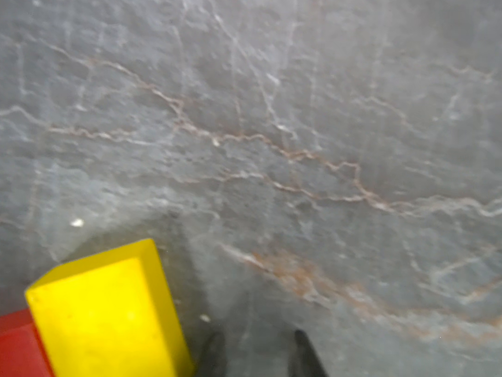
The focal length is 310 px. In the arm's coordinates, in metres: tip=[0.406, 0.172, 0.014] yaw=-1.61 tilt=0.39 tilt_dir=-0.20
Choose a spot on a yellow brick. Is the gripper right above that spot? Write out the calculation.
Yellow brick: pixel (110, 339)
Going straight down, the gripper lands at: (258, 339)
Offset right in the image ≈ -0.039 m
Offset up in the image ≈ 0.010 m
Image right, in the arm's axes = (cos(yaw), sin(yaw)) = (cos(-1.61), sin(-1.61)) = (-0.039, -0.999)
Image up, in the arm's axes = (-sin(yaw), cos(yaw)) = (0.999, -0.039)
Move = offset right · image right + offset up · image up = -0.039 · (-0.039, -0.999) + 0.010 · (0.999, -0.039) = (0.012, 0.039) m
Target = tip + move = (0.406, 0.172) + (0.012, 0.039) = (0.418, 0.211) m
Distance to move = √(0.012² + 0.039²) = 0.041 m
Lined up (within 0.02 m)? 0.041 ≥ 0.02, so no
